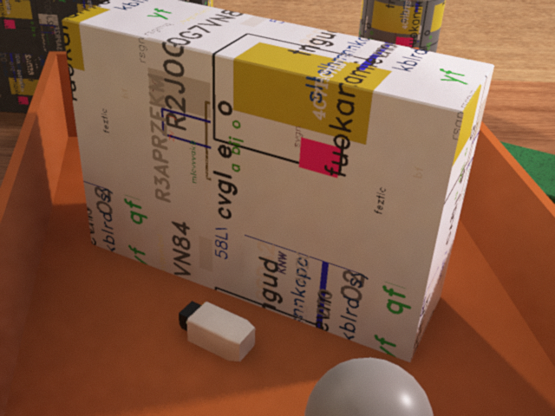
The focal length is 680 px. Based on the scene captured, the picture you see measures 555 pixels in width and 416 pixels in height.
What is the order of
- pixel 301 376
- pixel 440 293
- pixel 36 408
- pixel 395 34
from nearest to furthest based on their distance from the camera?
pixel 36 408, pixel 301 376, pixel 440 293, pixel 395 34

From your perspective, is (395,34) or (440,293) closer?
(440,293)

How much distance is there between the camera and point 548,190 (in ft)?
1.55

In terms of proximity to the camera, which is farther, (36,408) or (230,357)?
(230,357)

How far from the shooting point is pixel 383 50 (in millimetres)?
344

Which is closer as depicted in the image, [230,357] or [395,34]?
[230,357]

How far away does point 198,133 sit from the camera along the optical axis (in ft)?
1.18

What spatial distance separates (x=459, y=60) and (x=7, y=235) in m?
0.25

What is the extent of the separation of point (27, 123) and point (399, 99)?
0.817 ft

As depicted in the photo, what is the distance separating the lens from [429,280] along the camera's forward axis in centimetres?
34.4

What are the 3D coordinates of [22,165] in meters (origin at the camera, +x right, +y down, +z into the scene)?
(-0.147, -0.025, 0.393)

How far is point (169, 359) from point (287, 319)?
72mm

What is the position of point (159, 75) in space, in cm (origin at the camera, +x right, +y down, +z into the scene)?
(-6.1, -6.8, 35.2)

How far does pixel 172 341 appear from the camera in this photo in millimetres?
377

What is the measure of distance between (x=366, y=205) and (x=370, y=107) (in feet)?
0.17

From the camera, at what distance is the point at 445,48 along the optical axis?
267.8 cm

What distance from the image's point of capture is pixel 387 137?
1.015 feet

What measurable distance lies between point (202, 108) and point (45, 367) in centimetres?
15.8

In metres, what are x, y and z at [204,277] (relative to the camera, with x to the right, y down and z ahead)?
(-0.044, 0.042, 0.412)

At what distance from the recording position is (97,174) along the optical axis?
1.345ft

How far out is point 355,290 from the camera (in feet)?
1.19

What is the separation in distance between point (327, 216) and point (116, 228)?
14.9cm

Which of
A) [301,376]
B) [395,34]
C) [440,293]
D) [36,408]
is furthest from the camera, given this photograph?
[395,34]
